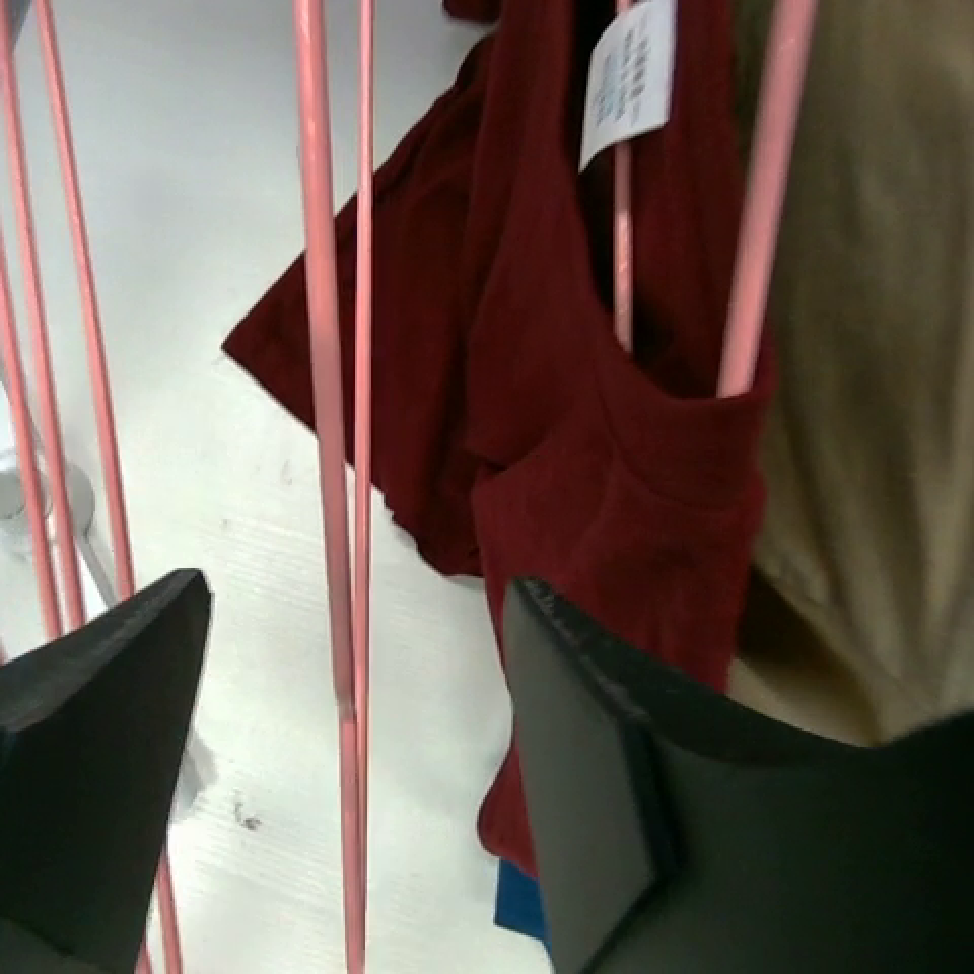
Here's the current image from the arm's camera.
To grab the tan garment at pixel (x=901, y=445), do I steer left or right?
Answer: right
How much do the fingers need to go left or right to get in line with the dark red garment at pixel (x=477, y=315)? Report lengths in centimeters. Roughly is fine. Say it as you would aloud.
Answer: right five centimetres
what's the forward distance to the tan garment at pixel (x=901, y=445) from the fingertips along the tool axis
Report lengths in centimeters. Roughly is fine. Say it as you would aloud.
Answer: four centimetres
How far ahead along the tool axis is the dark red garment at pixel (x=477, y=315) from the TCP? Report lengths in centimeters. Roughly is fine. Say it as you would aloud.
Answer: twenty-three centimetres
